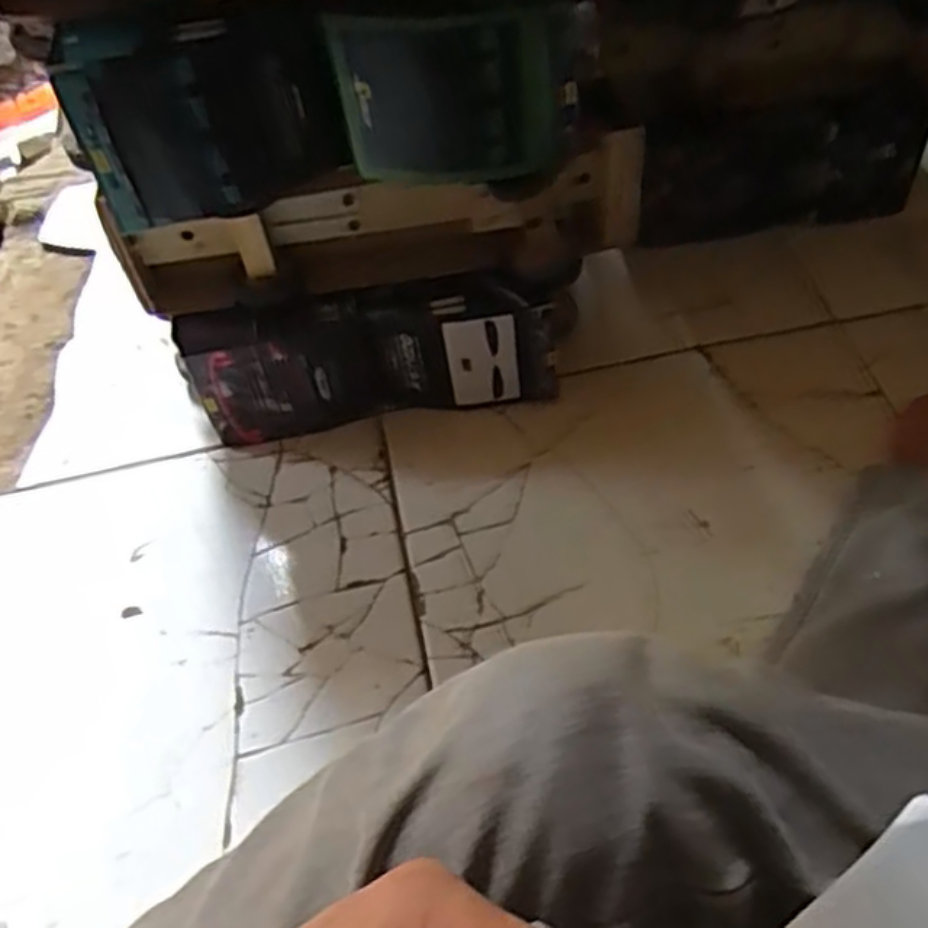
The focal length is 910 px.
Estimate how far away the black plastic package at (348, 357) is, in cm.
69.9
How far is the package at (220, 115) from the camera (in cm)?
53.3
